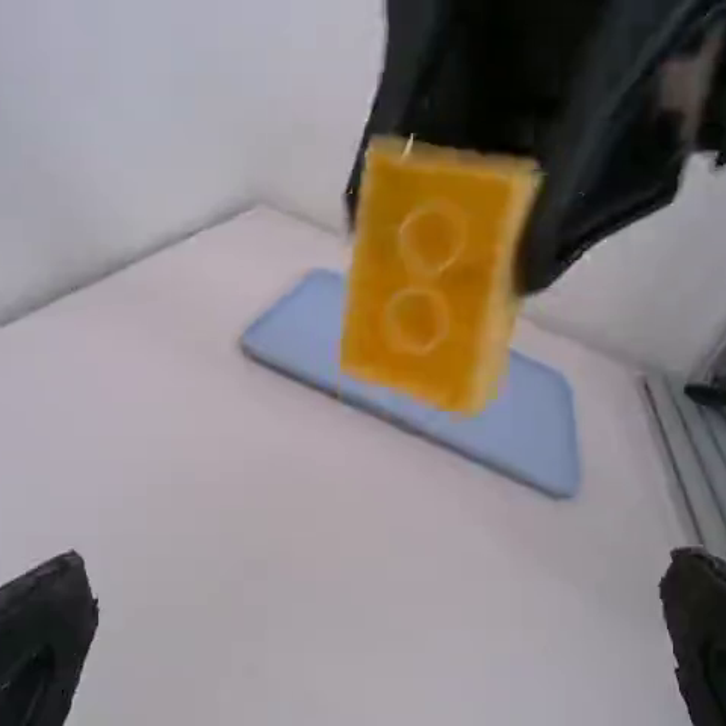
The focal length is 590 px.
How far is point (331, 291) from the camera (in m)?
0.791
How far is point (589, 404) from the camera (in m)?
0.795
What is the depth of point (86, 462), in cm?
42.0
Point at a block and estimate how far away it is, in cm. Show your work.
Position in the image: (404, 198)
Edge pixels: (353, 262), (515, 290)
Size in the image = √((515 − 353)² + (290 − 262)²) = 164 px
Actual size ≈ 3.1 cm
Depth = focal length × actual size / size in the image = 590 × 3.1 / 164 = 11.2 cm
